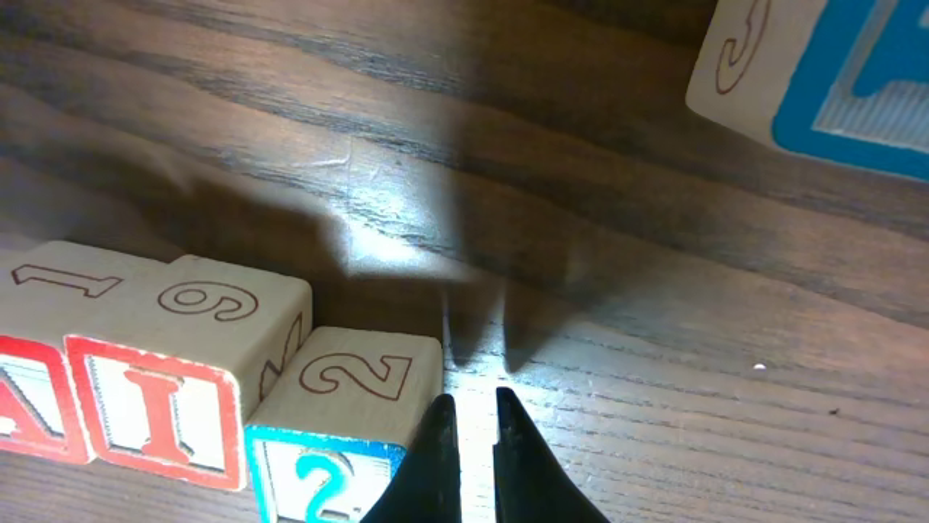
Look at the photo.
[request] Need the left-right offset of the blue-edged block at (350, 496) wrt the fingertips. (in centimeters)
[reply] Left: 1.9 cm
